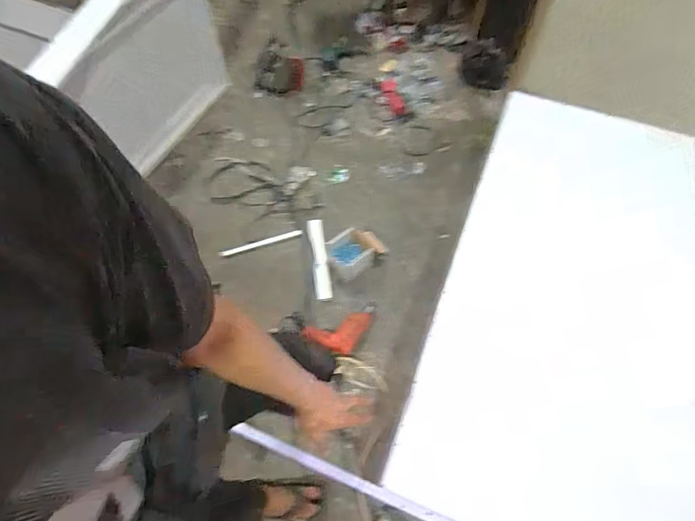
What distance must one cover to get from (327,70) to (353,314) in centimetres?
130.1

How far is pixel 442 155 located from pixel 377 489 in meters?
1.43

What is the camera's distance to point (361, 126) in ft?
6.58

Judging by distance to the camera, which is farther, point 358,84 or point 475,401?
point 358,84

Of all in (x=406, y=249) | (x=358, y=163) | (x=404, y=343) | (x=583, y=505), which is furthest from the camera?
(x=358, y=163)

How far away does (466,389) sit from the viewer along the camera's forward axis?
45.07 inches

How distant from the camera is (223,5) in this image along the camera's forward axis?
2.37 m

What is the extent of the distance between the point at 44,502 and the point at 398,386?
3.968ft

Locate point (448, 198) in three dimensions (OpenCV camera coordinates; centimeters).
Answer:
(43.1, -26.2, 175.6)

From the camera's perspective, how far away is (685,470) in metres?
0.99

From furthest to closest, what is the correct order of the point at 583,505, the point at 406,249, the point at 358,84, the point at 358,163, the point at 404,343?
the point at 358,84, the point at 358,163, the point at 406,249, the point at 404,343, the point at 583,505

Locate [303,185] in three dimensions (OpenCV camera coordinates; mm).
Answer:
(-184, -318, 1749)

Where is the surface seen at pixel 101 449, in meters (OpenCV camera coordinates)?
(-0.160, 0.123, 0.276)

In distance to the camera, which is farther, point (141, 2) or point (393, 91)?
point (393, 91)

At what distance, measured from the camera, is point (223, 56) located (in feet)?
6.96

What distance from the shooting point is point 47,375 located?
0.23m

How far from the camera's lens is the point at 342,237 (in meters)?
1.56

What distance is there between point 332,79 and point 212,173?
782 millimetres

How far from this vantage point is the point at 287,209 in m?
1.70

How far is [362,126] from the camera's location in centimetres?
200.4

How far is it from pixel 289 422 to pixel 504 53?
203.1 centimetres

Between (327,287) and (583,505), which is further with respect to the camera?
(327,287)

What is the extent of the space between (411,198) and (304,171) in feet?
1.57
